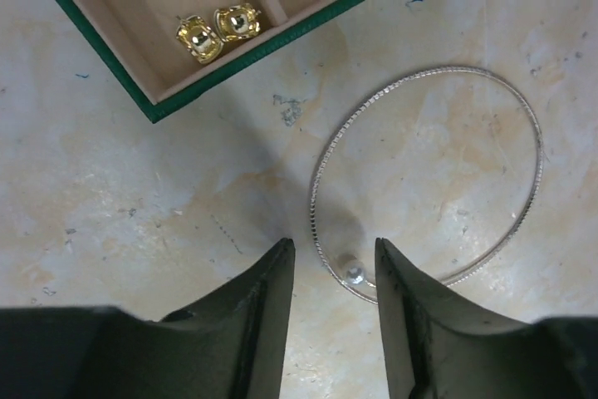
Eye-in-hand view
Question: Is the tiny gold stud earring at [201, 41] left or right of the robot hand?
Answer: Left.

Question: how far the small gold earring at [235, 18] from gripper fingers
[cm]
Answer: About 9.0 cm.

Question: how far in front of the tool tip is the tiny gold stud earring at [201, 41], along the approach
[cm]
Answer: About 2.2 cm.

